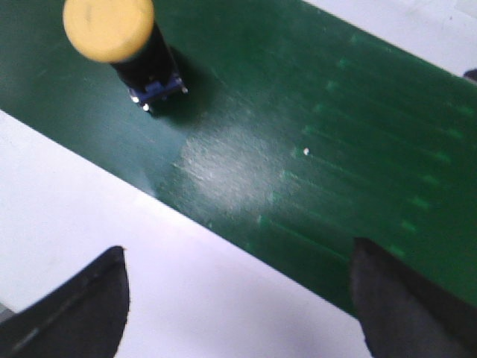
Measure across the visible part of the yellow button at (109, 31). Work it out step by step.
True size ≈ 3.4 cm
Edges: (65, 31), (150, 31)
Size in pixels = 150 - 65 = 85 px
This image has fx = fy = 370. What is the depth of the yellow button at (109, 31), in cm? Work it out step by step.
Depth = focal length * true size / size in pixels = 370 * 3.4 / 85 = 14.8 cm
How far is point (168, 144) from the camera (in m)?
0.222
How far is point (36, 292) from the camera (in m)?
0.287
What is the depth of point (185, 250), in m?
0.285
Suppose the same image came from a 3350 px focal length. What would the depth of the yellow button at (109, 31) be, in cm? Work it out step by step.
Depth = focal length * true size / size in pixels = 3350 * 3.4 / 85 = 134.0 cm
